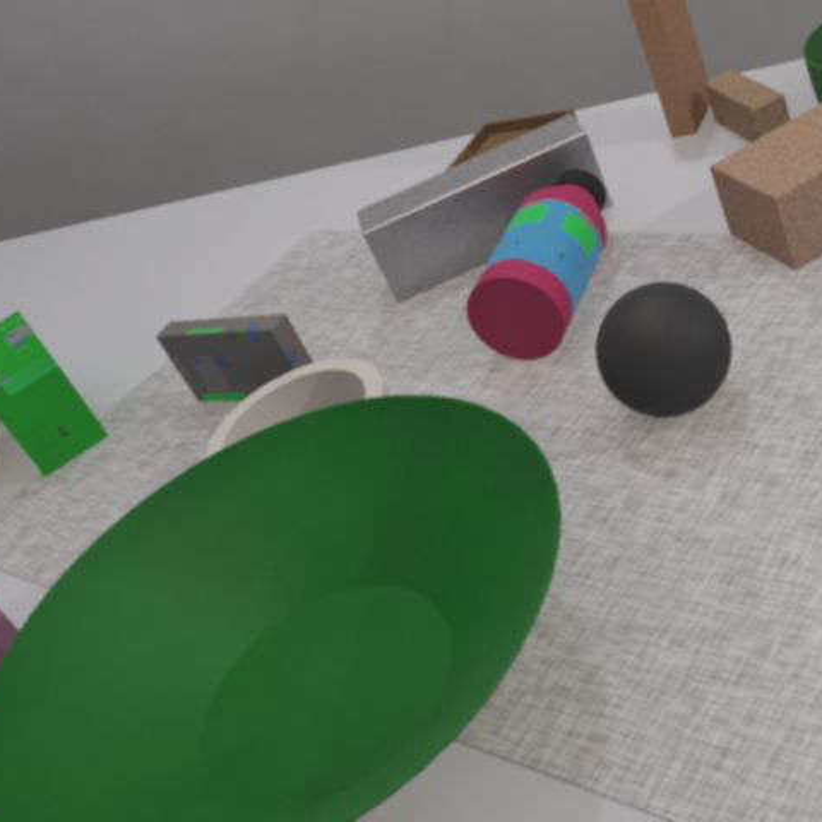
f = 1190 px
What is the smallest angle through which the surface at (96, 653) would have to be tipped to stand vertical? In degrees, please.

50 deg

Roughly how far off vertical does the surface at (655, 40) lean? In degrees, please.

0 deg

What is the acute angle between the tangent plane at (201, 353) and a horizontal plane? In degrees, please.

90 deg

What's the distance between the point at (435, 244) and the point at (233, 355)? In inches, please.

5.0in

